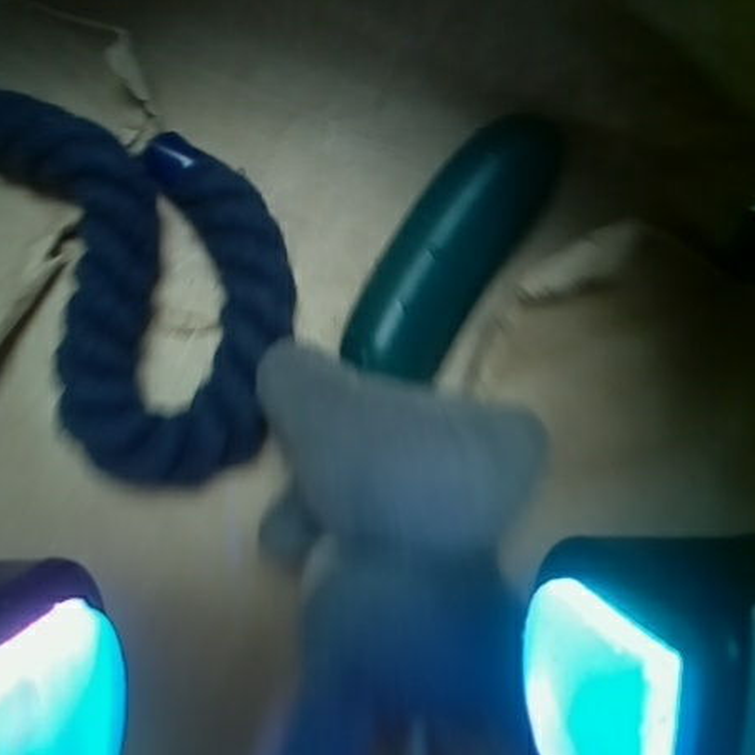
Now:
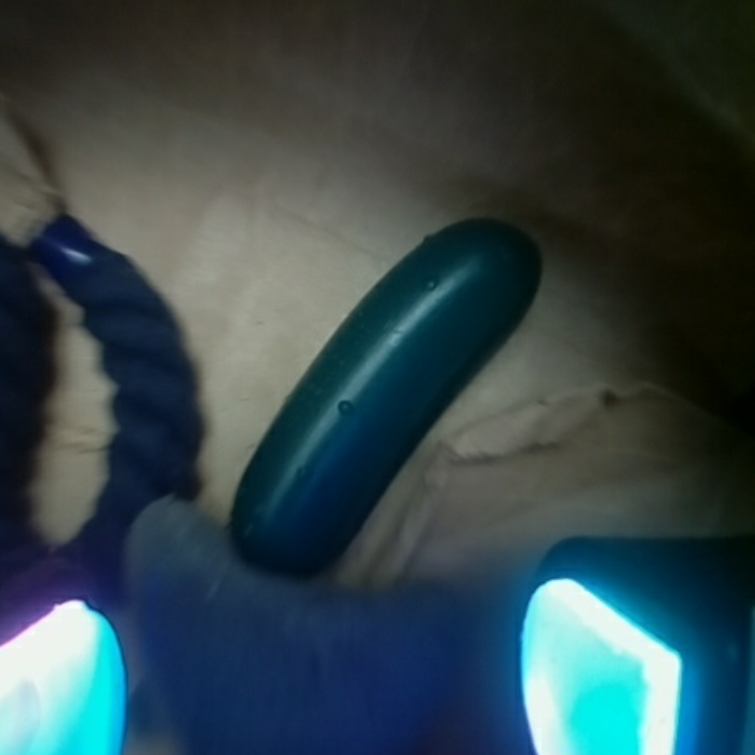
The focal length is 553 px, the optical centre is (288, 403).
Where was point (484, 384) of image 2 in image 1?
[528, 248]
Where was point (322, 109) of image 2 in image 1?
[380, 45]
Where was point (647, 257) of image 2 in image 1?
[643, 143]
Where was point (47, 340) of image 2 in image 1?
[158, 240]
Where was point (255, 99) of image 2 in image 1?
[324, 40]
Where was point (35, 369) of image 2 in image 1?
[152, 256]
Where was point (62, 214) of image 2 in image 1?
[163, 136]
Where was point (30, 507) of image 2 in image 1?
[144, 382]
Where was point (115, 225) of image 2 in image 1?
[208, 146]
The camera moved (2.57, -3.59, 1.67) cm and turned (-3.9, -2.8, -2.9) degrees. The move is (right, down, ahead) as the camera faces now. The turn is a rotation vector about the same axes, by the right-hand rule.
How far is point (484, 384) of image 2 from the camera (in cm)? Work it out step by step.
In image 1: (528, 248)
Lens distortion: small
With the camera's turn undone = (528, 248) rotated by (3.9, 2.8, 2.9) degrees = (575, 216)
Disparity in y = 216 - 384 = -168 px
Pixels from centre = 216 - 403 = -187 px
Depth = (focal length * move down - pixels from centre * move ahead) / disparity = (553 * (-3.59) - (-187) * 1.67) / (-168) = (-1985.27 - (-312.29)) / (-168) = -1672.98 / (-168) = 10.0 cm
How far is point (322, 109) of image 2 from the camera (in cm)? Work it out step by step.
In image 1: (380, 45)
Lens distortion: too large to triangulate
Depth by eye ≈ 10.1 cm
